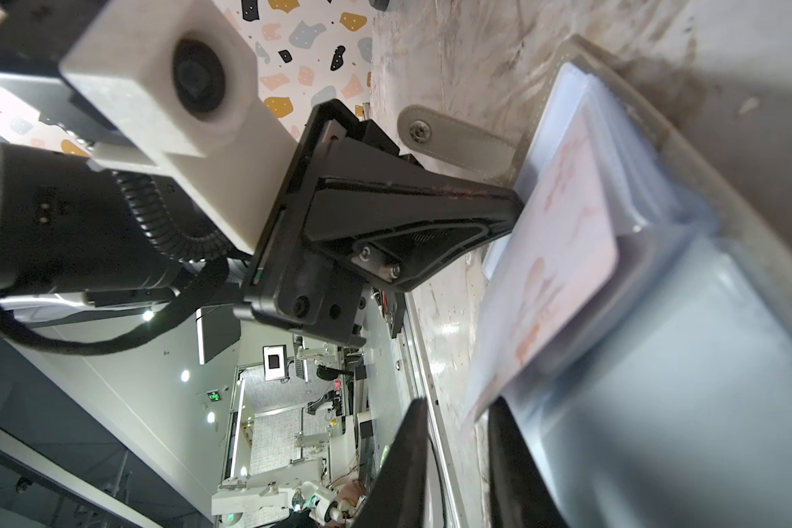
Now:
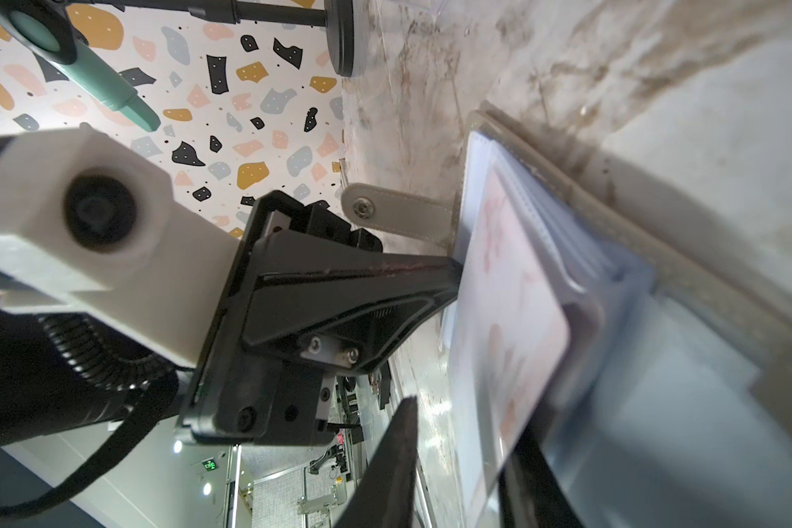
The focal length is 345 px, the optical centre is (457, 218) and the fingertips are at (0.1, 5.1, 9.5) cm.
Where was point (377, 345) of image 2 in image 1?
[419, 265]
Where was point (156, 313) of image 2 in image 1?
[227, 194]
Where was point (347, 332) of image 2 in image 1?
[394, 248]
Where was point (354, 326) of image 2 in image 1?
[401, 244]
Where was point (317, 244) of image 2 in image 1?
[380, 156]
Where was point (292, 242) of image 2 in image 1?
[353, 151]
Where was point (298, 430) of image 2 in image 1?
[340, 327]
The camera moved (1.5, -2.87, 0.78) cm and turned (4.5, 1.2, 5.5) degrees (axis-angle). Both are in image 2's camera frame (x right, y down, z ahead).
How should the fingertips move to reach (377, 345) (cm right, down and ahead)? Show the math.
Match in image 1: (419, 265)
Lens distortion: small, but non-square pixels can throw off triangulation
Estimated depth ≈ 15.5 cm
Right of the camera ≈ -3.6 cm
Down from the camera ≈ 5.3 cm
Offset = (right, down, depth) - fingertips = (-3.6, 5.3, 15.5) - (0.1, 5.1, 9.5) = (-3.7, 0.2, 6.0) cm
Between the fingers? no
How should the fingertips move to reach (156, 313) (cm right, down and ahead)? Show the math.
Match in image 1: (227, 194)
Lens distortion: small, but non-square pixels can throw off triangulation
Estimated depth ≈ 11.9 cm
Right of the camera ≈ -10.4 cm
Down from the camera ≈ 3.1 cm
Offset = (right, down, depth) - fingertips = (-10.4, 3.1, 11.9) - (0.1, 5.1, 9.5) = (-10.5, -2.0, 2.4) cm
Between the fingers? no
